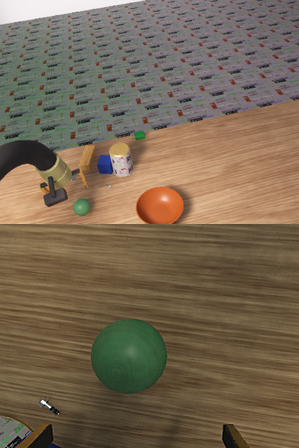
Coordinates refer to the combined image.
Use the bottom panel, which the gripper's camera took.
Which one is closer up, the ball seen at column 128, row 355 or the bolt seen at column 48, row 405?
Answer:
ball
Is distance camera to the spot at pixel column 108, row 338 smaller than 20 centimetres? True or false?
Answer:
true
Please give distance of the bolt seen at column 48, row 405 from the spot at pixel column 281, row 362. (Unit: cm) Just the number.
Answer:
23.3
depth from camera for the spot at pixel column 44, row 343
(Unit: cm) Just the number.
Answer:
20.5
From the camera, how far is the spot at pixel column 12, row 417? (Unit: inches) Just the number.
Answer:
9.8
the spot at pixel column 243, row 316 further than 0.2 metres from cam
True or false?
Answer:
false
